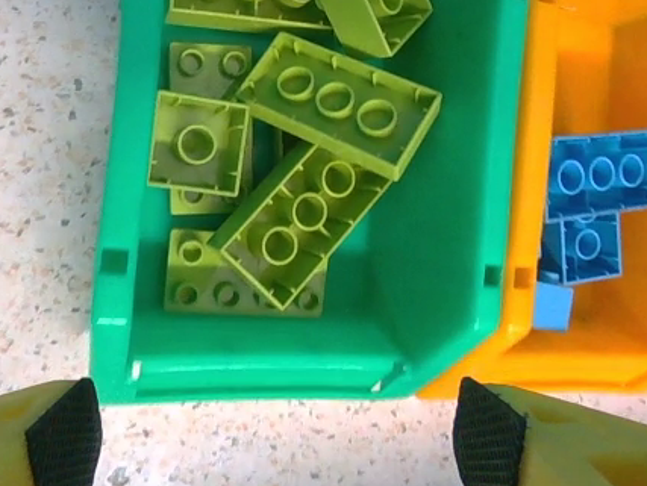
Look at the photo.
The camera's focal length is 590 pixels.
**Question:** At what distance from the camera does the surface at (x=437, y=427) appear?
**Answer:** ~28.1 cm

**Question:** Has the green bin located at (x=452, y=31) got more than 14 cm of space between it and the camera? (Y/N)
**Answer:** Y

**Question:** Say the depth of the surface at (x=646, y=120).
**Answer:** ~27.3 cm

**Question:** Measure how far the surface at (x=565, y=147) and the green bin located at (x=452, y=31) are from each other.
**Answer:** ~6.7 cm

